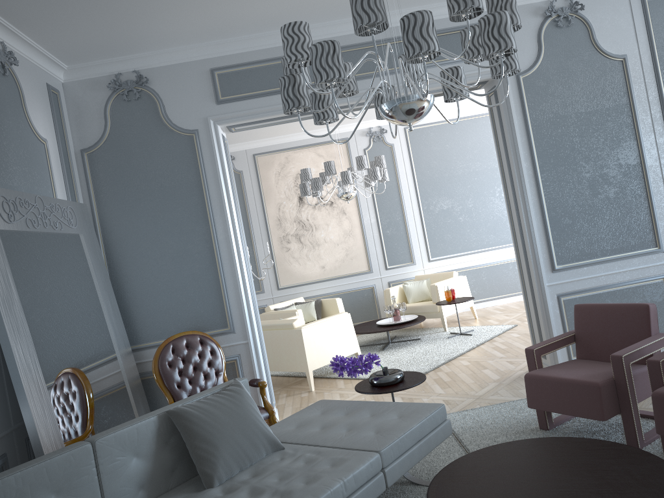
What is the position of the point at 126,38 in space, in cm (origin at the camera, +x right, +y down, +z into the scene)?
(-131, -127, 365)

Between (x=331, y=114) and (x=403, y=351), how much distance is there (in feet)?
12.3

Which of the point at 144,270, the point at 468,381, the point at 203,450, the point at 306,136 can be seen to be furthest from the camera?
the point at 306,136

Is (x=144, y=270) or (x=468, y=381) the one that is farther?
(x=468, y=381)

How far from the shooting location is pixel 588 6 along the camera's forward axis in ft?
13.6

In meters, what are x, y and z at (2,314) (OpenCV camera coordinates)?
(-1.43, 0.33, 2.49)

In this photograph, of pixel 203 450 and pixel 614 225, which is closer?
pixel 203 450

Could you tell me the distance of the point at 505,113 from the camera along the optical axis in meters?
4.11

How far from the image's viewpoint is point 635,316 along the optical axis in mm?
3019

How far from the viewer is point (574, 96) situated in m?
4.11

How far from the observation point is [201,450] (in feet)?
7.53

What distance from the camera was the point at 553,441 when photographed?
2425mm

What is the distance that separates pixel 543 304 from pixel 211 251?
2380 millimetres

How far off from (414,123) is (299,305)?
4995mm

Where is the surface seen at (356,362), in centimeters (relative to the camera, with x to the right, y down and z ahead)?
(14, 69, 320)

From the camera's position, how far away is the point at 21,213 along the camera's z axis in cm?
294

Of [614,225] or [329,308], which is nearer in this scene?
[614,225]

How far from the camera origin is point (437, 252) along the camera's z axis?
7.73 metres

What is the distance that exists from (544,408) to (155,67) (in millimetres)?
3287

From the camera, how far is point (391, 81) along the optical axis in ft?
13.4

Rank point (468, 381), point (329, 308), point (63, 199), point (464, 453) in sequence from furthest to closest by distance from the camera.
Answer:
point (329, 308) → point (468, 381) → point (63, 199) → point (464, 453)

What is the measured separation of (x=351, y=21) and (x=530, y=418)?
2.84 m

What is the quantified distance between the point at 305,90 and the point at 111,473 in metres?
1.65
